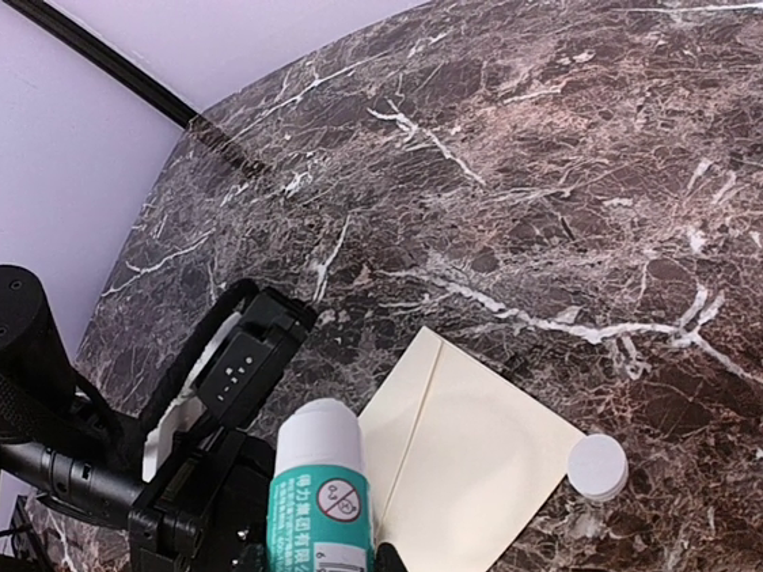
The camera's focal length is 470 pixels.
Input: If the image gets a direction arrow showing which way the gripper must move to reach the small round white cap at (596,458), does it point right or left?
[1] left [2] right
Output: 2
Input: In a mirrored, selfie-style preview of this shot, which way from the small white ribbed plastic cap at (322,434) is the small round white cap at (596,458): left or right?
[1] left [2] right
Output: 1
